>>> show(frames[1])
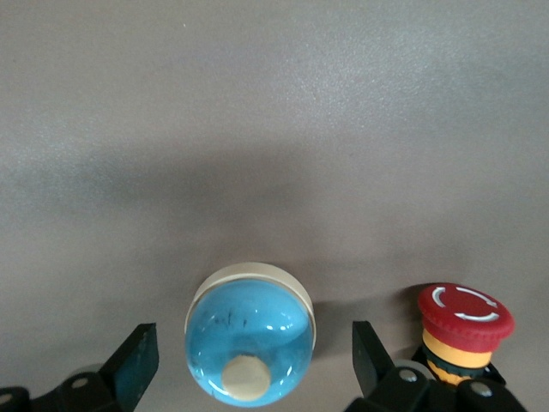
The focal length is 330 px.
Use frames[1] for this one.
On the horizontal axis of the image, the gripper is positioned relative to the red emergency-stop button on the left.
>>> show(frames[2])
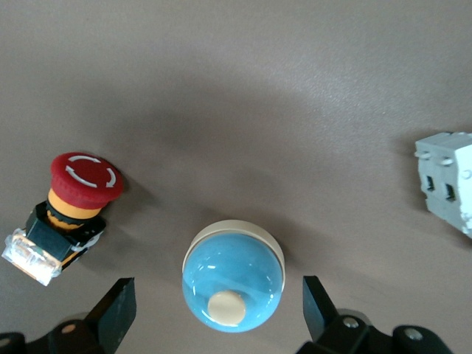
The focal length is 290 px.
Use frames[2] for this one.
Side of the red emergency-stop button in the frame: left.
